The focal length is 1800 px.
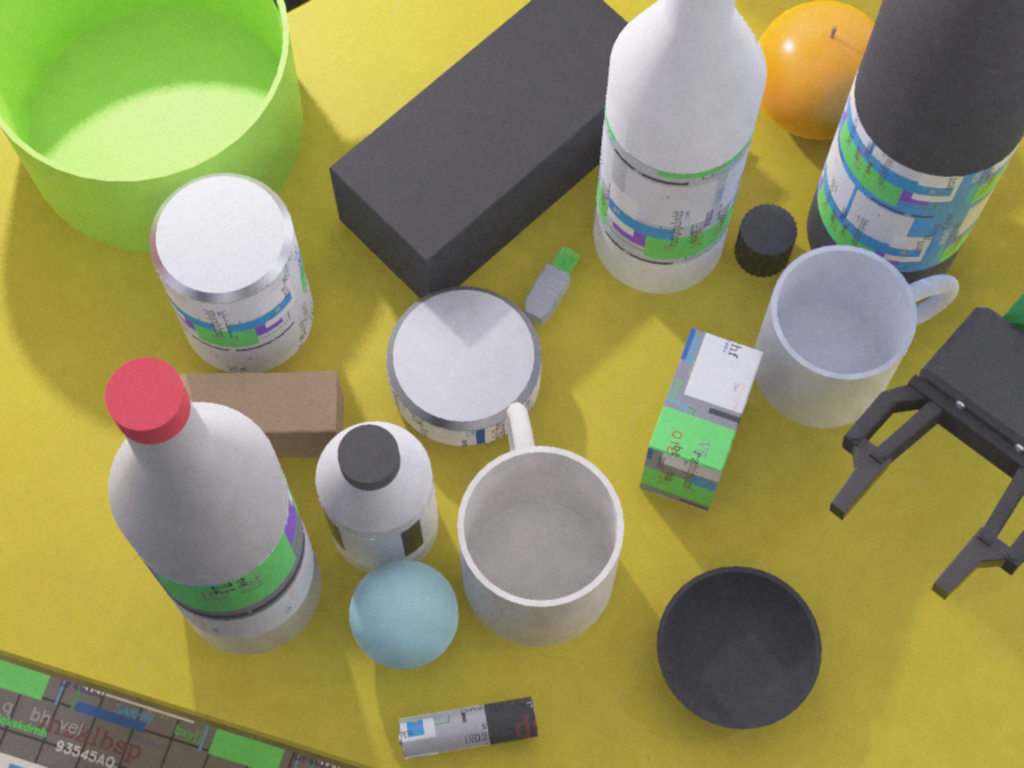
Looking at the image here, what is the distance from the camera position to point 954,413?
85.7 cm

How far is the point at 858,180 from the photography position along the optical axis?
3.052 ft

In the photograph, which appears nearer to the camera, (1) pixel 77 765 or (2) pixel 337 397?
(2) pixel 337 397

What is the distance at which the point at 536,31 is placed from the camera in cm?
101.5

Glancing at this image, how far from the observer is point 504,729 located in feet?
3.04

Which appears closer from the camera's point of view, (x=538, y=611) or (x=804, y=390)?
(x=538, y=611)

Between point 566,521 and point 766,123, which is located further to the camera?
point 766,123

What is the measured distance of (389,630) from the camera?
91.0cm

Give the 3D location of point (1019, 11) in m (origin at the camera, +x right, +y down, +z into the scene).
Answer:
(0.221, -0.162, 0.784)

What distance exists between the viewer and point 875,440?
1001 millimetres

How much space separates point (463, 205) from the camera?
3.206 ft

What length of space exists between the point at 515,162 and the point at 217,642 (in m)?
0.30

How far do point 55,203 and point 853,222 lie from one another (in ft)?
1.47

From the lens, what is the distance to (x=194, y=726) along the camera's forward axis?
1589 mm

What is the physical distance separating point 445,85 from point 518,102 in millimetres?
42

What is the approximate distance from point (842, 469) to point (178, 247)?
1.245 feet

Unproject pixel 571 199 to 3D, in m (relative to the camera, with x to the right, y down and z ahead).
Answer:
(0.035, -0.108, 1.053)

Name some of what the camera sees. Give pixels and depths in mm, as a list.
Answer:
- cap [765,240]: 1010 mm
- box [699,419]: 928 mm
